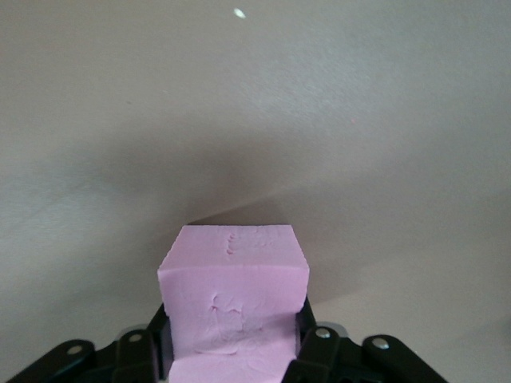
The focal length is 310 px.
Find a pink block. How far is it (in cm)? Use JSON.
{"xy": [233, 281], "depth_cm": 12.8}
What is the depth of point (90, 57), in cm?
16.4
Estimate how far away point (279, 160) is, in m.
0.177
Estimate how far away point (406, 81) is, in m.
0.170
